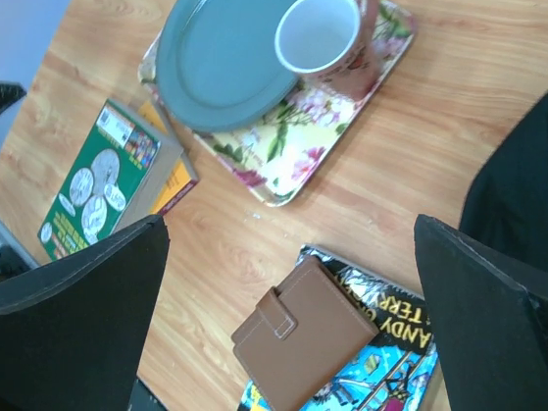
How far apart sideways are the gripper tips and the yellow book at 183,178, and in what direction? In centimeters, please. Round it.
11 to the left
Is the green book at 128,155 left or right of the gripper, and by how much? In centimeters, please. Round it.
17 to the left
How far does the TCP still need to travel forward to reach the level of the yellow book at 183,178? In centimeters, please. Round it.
20
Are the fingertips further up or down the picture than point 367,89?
Down.
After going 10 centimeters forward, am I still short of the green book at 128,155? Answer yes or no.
Yes.
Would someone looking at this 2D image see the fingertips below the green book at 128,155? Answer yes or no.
Yes.
